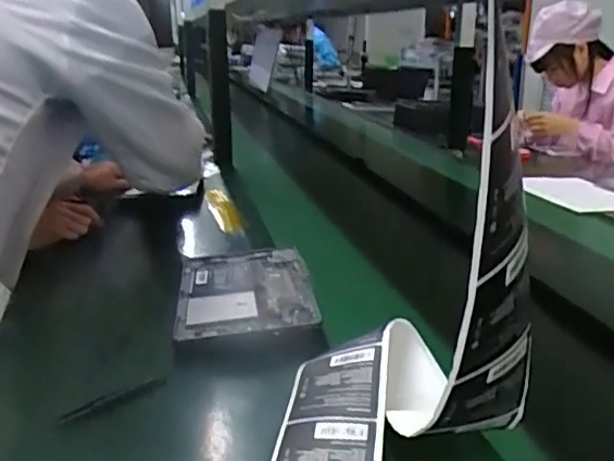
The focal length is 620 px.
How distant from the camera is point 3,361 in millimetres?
775

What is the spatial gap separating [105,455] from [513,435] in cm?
47.1

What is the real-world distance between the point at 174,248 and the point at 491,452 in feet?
2.698

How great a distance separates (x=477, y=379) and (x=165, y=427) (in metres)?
0.441

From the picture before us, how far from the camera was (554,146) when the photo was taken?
220.6 cm

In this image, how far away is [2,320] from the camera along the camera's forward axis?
0.846 meters

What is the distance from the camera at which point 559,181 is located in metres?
1.574

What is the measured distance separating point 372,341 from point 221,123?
1.181m

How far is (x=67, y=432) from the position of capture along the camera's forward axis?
0.746m

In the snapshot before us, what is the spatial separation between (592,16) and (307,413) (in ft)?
7.513

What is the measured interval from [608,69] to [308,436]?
7.069ft

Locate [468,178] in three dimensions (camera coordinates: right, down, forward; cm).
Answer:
(41.2, -13.1, 157.7)

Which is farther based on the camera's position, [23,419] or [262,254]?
[262,254]

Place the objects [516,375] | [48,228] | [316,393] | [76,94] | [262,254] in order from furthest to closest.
1. [48,228]
2. [262,254]
3. [76,94]
4. [316,393]
5. [516,375]

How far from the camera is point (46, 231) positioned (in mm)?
1118

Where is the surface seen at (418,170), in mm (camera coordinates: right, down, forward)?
(305, -164, 1686)

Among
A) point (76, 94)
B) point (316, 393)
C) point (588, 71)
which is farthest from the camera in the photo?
point (588, 71)

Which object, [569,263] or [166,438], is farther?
[569,263]

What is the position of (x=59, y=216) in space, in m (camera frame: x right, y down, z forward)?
(-0.445, -0.024, 1.113)

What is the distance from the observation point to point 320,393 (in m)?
0.544

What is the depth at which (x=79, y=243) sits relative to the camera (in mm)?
1102

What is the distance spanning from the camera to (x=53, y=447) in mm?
747
